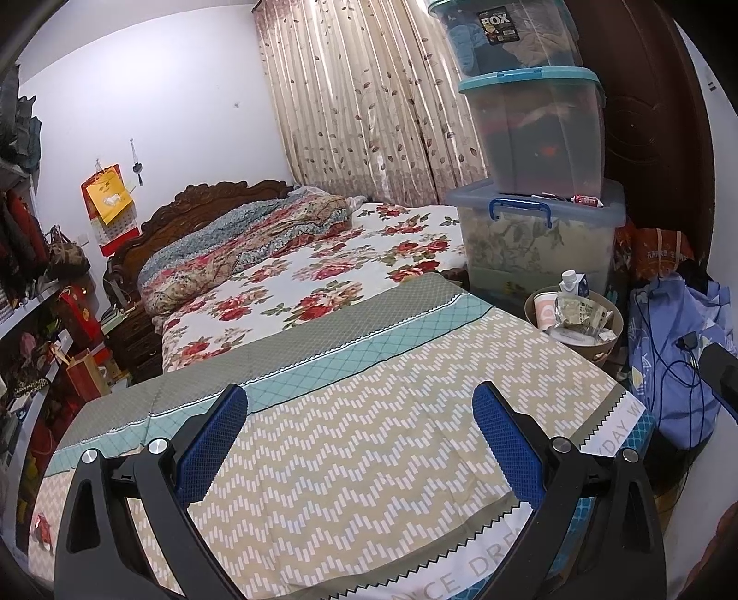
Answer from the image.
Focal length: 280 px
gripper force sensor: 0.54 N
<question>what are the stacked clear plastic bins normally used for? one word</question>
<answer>Storage</answer>
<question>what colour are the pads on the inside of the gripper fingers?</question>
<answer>The gripper finger pads are blue.</answer>
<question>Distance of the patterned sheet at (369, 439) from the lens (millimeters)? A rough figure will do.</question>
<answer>Looks like 318 millimetres.</answer>
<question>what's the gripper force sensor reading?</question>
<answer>The gripper force sensor reads 0.54 N.</answer>
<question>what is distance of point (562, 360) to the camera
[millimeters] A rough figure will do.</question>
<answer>Close to 334 millimetres.</answer>
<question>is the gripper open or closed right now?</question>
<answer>The gripper is open.</answer>
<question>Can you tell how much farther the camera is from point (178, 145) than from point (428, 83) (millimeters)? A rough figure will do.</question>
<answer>Approximately 609 millimetres.</answer>
